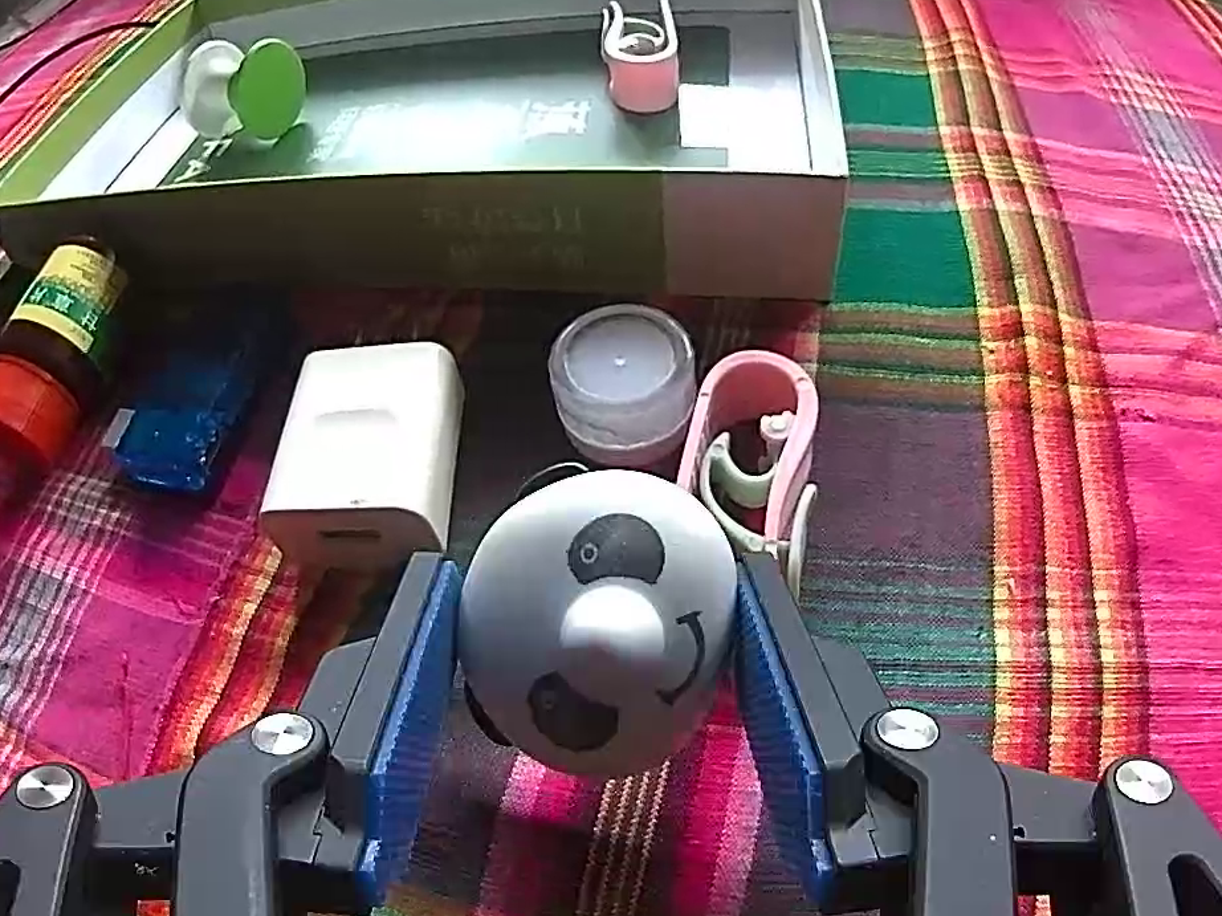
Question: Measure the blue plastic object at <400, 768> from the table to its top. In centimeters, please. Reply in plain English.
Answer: I'd say 5.2 cm.

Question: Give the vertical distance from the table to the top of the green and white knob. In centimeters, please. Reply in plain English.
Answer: It reaches 3.3 cm.

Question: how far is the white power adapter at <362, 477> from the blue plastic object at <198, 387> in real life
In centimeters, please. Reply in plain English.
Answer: My estimate is 5.8 cm.

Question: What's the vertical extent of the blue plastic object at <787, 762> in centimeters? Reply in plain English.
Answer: I'd say 4.8 cm.

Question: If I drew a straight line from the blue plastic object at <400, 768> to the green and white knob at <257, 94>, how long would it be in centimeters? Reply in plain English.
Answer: I'd say 22.5 cm.

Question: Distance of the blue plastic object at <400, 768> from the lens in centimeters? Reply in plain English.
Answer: I'd say 7.9 cm.

